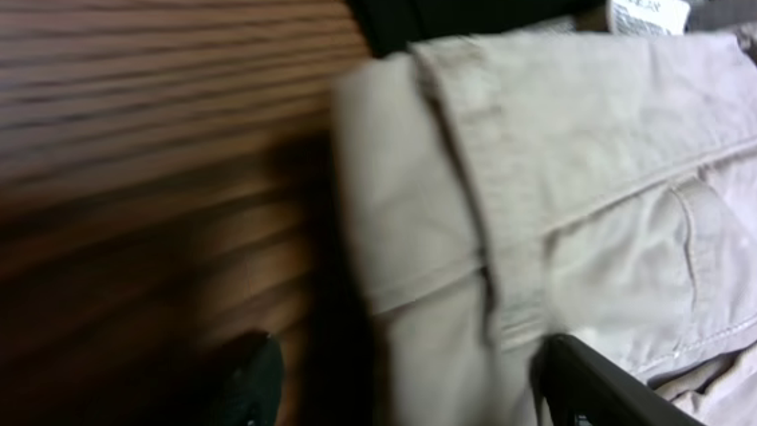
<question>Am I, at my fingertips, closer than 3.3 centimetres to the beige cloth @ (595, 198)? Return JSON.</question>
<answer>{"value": false}</answer>
